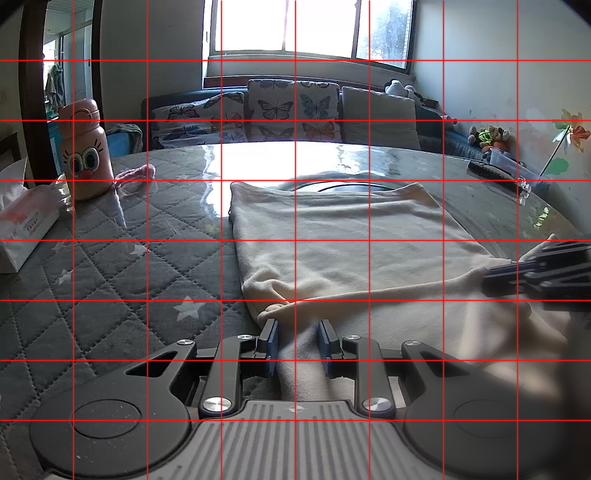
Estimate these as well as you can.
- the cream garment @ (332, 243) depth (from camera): 11in.
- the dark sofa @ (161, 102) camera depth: 57in.
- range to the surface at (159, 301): 8in.
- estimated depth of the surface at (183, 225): 11in.
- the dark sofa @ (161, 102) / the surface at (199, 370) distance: 77in.
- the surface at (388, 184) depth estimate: 16in.
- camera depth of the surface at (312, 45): 83in.
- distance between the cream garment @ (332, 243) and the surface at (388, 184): 8in.
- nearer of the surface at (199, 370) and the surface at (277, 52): The surface at (199, 370).
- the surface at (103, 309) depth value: 7in.
